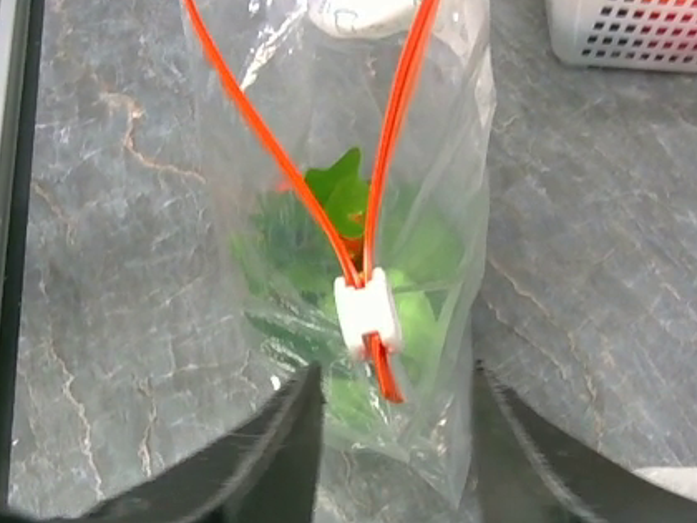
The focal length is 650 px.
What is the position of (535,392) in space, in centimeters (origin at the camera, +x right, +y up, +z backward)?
(10.0, -7.0, -33.6)

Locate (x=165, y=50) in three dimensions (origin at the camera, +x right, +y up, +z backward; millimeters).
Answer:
(-129, 149, -481)

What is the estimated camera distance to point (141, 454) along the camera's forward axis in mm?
324

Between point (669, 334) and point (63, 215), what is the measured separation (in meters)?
0.362

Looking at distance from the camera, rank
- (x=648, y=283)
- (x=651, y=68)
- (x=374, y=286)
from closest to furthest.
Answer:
(x=374, y=286) < (x=648, y=283) < (x=651, y=68)

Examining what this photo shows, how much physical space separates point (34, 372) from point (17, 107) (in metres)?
0.199

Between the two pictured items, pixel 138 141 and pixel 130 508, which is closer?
pixel 130 508

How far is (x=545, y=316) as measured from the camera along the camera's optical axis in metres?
0.361

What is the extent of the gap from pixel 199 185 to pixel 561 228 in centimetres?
22.6

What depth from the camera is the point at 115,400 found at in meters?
0.339

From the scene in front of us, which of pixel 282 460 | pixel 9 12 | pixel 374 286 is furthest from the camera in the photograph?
pixel 9 12

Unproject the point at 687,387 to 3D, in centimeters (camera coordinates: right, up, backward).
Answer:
(18.5, -6.9, -33.5)

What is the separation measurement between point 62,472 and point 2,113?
25.2 centimetres

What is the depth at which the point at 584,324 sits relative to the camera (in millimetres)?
357

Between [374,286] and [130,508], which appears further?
[374,286]

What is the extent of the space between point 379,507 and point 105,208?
24.1cm

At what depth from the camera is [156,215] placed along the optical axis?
0.403m

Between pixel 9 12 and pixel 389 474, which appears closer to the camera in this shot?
pixel 389 474

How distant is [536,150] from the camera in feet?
1.405

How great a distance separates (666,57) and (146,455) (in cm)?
42.6

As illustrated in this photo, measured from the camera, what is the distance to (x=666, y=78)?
18.31 inches

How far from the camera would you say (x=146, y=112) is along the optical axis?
17.67 inches

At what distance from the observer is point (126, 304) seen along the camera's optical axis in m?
0.369
